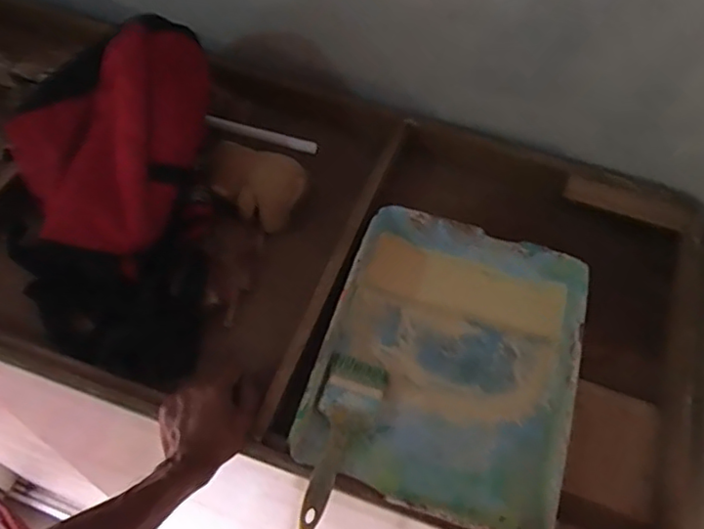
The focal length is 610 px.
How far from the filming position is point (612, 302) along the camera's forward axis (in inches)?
32.35

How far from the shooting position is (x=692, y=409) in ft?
2.306

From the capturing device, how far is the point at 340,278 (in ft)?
2.428

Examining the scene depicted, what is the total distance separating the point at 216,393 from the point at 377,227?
0.293 metres

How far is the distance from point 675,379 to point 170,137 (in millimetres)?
676

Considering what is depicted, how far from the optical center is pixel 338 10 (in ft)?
3.026

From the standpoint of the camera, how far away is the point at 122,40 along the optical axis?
710 millimetres

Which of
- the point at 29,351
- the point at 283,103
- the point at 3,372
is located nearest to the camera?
the point at 29,351

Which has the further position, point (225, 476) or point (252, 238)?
point (225, 476)

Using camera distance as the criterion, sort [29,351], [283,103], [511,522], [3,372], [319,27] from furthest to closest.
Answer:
[3,372]
[283,103]
[319,27]
[29,351]
[511,522]

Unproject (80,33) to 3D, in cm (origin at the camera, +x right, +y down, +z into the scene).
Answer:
(-44.4, -37.7, 102.3)

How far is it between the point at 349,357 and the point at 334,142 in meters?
0.487

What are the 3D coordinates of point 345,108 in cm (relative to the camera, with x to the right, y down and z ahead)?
(-1.1, -26.1, 103.4)

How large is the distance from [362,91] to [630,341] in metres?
0.559

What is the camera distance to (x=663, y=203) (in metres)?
0.878

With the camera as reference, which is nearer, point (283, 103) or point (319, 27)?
point (319, 27)

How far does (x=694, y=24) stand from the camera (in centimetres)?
72.9

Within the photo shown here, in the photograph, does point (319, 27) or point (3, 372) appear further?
point (3, 372)

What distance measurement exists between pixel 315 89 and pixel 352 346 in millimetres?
505

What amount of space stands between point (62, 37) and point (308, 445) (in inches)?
31.63

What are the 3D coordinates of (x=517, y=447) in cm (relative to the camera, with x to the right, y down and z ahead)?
(17.7, 19.5, 64.5)

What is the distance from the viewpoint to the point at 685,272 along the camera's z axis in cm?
80.7

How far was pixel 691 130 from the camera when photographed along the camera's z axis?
0.817 meters
